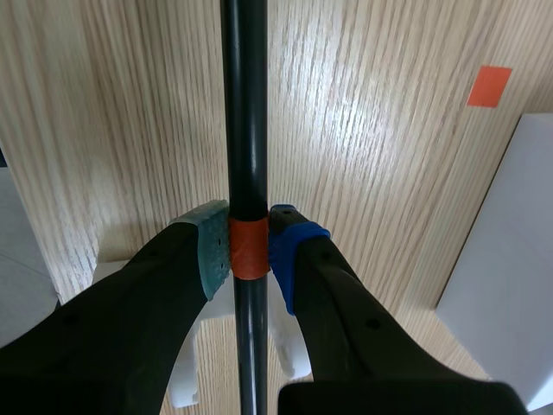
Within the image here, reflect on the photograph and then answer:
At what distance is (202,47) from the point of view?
0.116m

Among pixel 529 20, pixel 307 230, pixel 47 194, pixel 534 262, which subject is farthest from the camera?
pixel 534 262

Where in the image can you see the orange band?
(247,258)

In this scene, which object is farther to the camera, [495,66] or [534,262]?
[534,262]

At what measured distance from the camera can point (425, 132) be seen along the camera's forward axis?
6.49 inches

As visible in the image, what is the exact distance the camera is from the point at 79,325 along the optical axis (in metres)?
0.060

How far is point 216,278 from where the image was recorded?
11.0 cm

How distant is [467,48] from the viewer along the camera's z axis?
0.147 meters

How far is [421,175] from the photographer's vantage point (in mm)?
179

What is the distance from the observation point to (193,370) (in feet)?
0.410

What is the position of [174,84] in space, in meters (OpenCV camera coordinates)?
(-0.039, -0.043, 0.120)

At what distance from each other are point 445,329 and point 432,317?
30mm

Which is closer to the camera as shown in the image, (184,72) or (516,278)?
(184,72)

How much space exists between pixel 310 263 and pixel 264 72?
0.172 feet

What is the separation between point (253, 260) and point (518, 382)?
0.609 ft

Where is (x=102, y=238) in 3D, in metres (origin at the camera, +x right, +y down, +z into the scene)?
(-0.077, 0.014, 0.144)

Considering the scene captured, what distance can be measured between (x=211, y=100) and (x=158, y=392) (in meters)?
0.096

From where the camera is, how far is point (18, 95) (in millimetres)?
108
